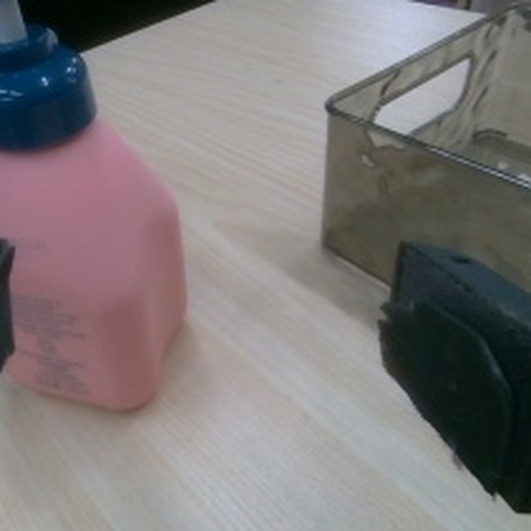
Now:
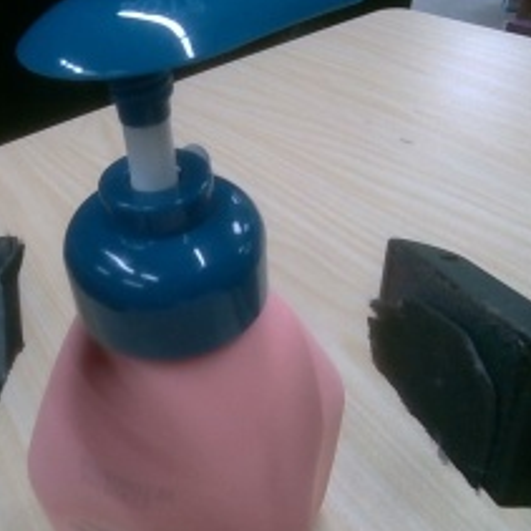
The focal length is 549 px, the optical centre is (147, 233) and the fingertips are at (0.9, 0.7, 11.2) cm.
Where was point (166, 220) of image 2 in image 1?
[20, 57]
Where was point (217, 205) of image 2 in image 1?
[56, 54]
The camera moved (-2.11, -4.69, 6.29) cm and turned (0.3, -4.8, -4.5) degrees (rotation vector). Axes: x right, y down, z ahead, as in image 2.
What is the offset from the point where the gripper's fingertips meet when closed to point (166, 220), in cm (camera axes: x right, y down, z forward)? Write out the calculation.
In image 1: (20, 57)
Lens distortion: small
With the camera's turn undone = (20, 57) rotated by (-0.3, 4.8, 4.5) degrees = (82, 55)
Parallax in y = 55 - 220 = -165 px
Pixels from centre = 55 - 233 = -178 px
Depth = (focal length · move down - pixels from centre · move ahead) / parallax = (549 · (-4.69) - (-178) · 6.29) / (-165) = (-2574.81 - (-1119.62)) / (-165) = -1455.19 / (-165) = 8.8 cm
Right of the camera = (x - centre x) · depth / focal length = (166 - 147) · 8.8 / 549 = 0.3 cm
Down from the camera = (y - centre y) · depth / focal length = (220 - 233) · 8.8 / 549 = -0.2 cm
From the fingertips = (right, down, depth) - fingertips = (0.3, -0.2, 8.8) - (0.9, 0.7, 11.2) = (-0.6, -0.9, -2.4) cm
Between the fingers? maybe
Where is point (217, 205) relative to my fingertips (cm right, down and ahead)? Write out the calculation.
In image 1: (56, 54)
Lens distortion: small
With the camera's turn undone = (56, 54) rotated by (-0.3, 4.8, 4.5) degrees = (117, 54)
Parallax in y = 54 - 205 = -151 px
Pixels from centre = 54 - 233 = -179 px
Depth = (focal length · move down - pixels from centre · move ahead) / parallax = (549 · (-4.69) - (-179) · 6.29) / (-151) = (-2574.81 - (-1125.91)) / (-151) = -1448.9 / (-151) = 9.6 cm
Right of the camera = (x - centre x) · depth / focal length = (217 - 147) · 9.6 / 549 = 1.2 cm
Down from the camera = (y - centre y) · depth / focal length = (205 - 233) · 9.6 / 549 = -0.5 cm
From the fingertips = (right, down, depth) - fingertips = (1.2, -0.5, 9.6) - (0.9, 0.7, 11.2) = (0.3, -1.2, -1.6) cm
Between the fingers? maybe
